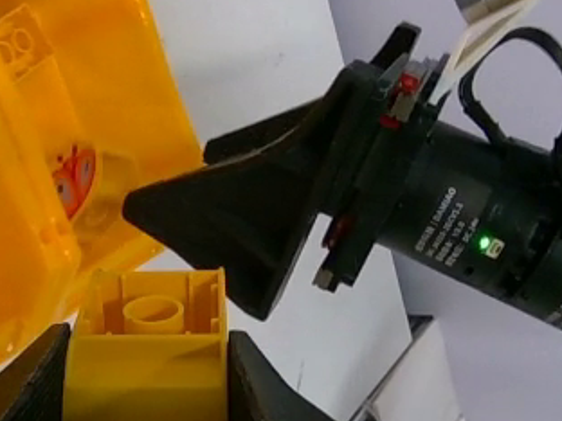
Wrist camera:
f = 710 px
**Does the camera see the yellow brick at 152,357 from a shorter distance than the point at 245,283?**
yes

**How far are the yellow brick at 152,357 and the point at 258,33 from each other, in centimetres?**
about 50.9 centimetres

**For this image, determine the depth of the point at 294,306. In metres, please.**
about 0.609 metres

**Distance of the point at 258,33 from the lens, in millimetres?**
about 610 millimetres

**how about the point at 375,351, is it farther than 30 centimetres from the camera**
yes

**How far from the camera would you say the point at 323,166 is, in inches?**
about 9.7 inches

